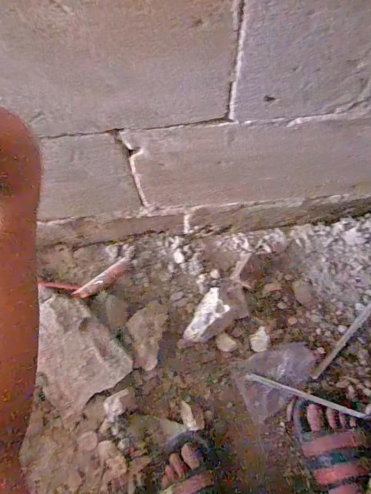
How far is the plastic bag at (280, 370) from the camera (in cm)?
62.0
